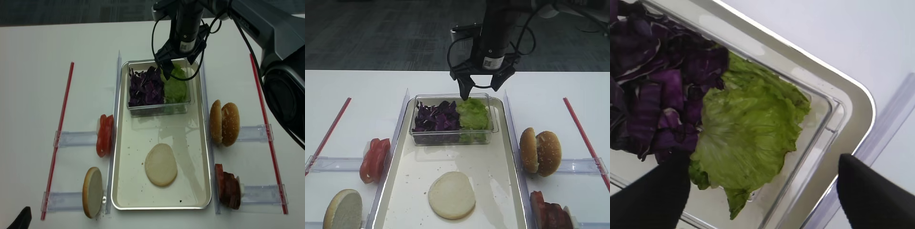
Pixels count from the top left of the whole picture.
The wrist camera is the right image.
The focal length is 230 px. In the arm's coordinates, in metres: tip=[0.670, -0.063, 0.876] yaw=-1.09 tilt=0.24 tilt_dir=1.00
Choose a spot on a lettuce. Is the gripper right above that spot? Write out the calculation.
Lettuce: pixel (748, 138)
Going straight down, the gripper lands at: (773, 133)
Error right in the picture ~ -0.018 m
Error up in the picture ~ -0.003 m
Picture right, in the arm's axes = (cos(yaw), sin(yaw)) = (cos(-1.09), sin(-1.09)) = (0.462, -0.887)
Picture up, in the arm's axes = (-sin(yaw), cos(yaw)) = (0.887, 0.462)
Move = error right * picture right + error up * picture up = -0.018 * (0.462, -0.887) + (-0.003) * (0.887, 0.462) = (-0.011, 0.015) m
Goal = tip + move = (0.670, -0.063) + (-0.011, 0.015) = (0.659, -0.048) m
Distance to move = sqrt((-0.011)**2 + 0.015**2) = 0.019 m
Lined up (within 0.02 m)? 0.019 < 0.02, so yes
